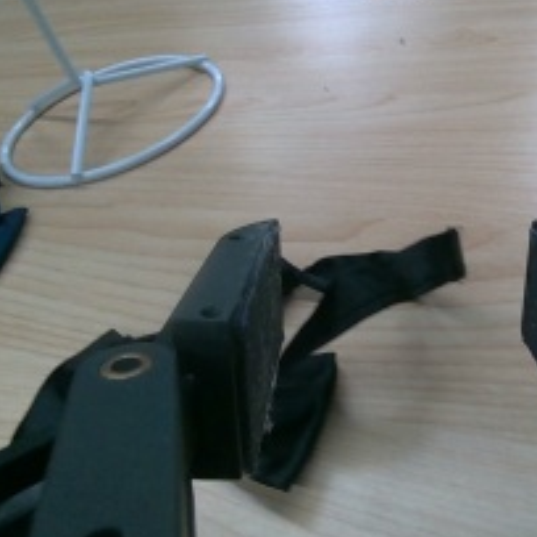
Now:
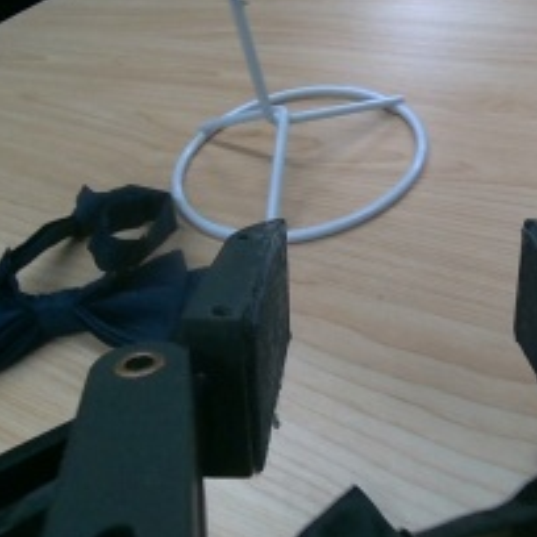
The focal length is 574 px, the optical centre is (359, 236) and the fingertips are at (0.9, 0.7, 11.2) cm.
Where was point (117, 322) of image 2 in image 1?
out of view
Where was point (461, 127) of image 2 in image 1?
[256, 72]
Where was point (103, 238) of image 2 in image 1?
out of view
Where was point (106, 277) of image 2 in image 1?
out of view
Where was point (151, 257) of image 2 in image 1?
out of view
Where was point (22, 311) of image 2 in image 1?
out of view
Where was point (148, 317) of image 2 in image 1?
out of view
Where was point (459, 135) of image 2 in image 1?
[253, 78]
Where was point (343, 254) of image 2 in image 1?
[140, 180]
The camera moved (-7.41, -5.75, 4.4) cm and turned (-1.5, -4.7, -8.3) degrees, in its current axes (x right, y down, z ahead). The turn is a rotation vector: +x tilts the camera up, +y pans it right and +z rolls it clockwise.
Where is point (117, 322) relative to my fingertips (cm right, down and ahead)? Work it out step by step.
Match in image 1: out of view, so can't triangulate
Depth by eye ≈ 22.9 cm
Right of the camera = (x - centre x) × depth / focal length = (117 - 359) × 22.9 / 574 = -9.7 cm
Down from the camera = (y - centre y) × depth / focal length = (322 - 236) × 22.9 / 574 = 3.4 cm
Offset = (right, down, depth) - fingertips = (-9.7, 3.4, 22.9) - (0.9, 0.7, 11.2) = (-10.6, 2.7, 11.7) cm
If I closed now, would that point be between the fingertips? no
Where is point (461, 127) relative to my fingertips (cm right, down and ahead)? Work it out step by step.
Match in image 1: (256, 72)
Lens distortion: small
With the camera's turn undone = (256, 72) rotated by (1.5, 4.7, 8.3) degrees = (329, 48)
Disparity in x = 329 - 461 = -132 px
Pixels from centre = 329 - 359 = -30 px
Depth = (focal length × move right - pixels from centre × move ahead) / disparity = (574 × (-7.41) - (-30) × 4.4) / (-132) = (-4253.34 - (-132)) / (-132) = -4121.34 / (-132) = 31.2 cm
Right of the camera = (x - centre x) × depth / focal length = (461 - 359) × 31.2 / 574 = 5.5 cm
Down from the camera = (y - centre y) × depth / focal length = (127 - 236) × 31.2 / 574 = -5.9 cm
Offset = (right, down, depth) - fingertips = (5.5, -5.9, 31.2) - (0.9, 0.7, 11.2) = (4.6, -6.6, 20.0) cm
If I closed now, would that point be between the fingertips? no
